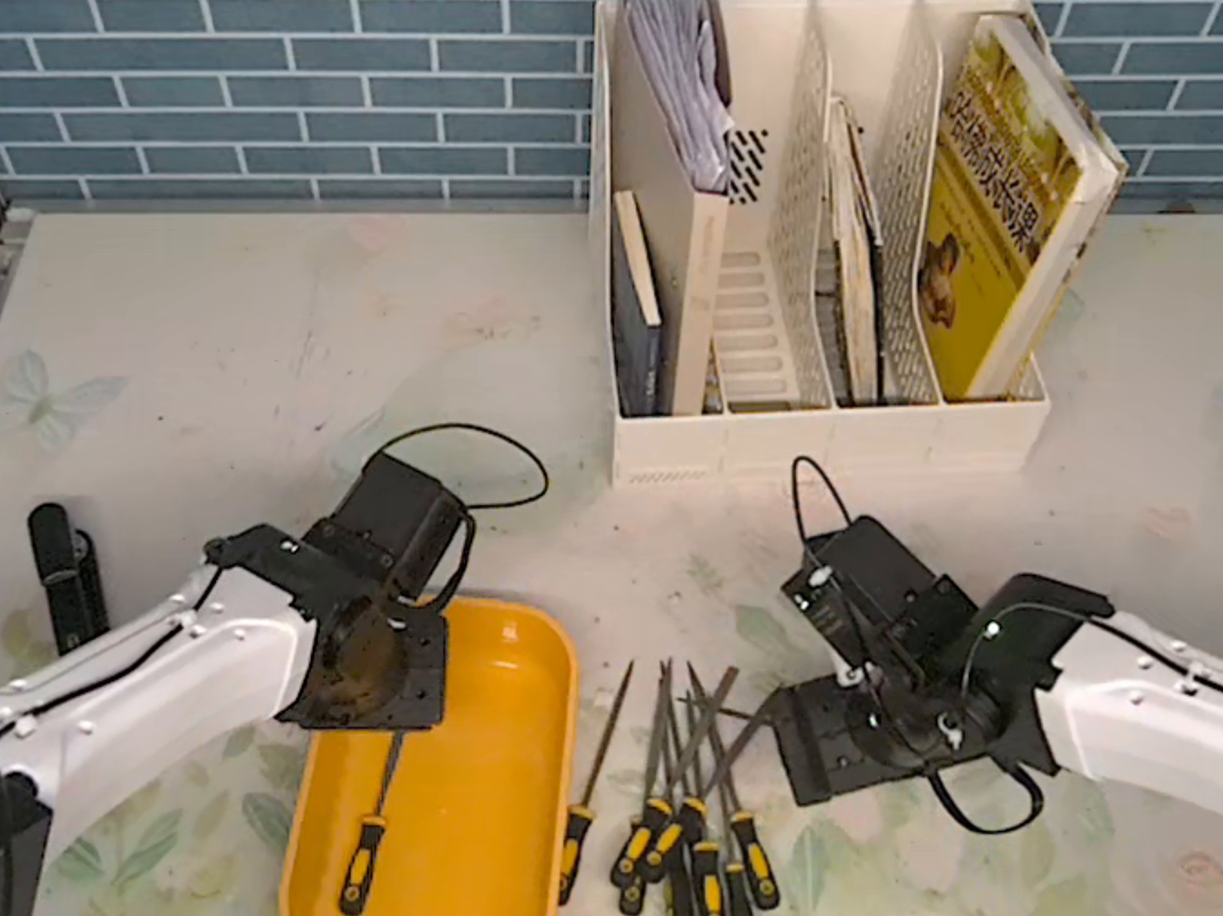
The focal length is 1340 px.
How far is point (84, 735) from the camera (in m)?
0.499
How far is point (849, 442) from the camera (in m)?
1.020
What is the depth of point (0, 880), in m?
0.434
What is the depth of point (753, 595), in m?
0.992
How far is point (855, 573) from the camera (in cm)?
68.3
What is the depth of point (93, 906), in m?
0.845
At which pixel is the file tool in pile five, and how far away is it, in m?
(738, 904), 0.837 m
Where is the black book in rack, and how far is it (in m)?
(644, 351), 0.933 m
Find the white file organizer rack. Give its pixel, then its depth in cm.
(835, 248), 93.4 cm
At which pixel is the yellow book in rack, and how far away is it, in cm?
(1025, 180), 94.1 cm
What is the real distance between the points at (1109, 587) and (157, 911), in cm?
70.0
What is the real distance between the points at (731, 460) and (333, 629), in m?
0.450
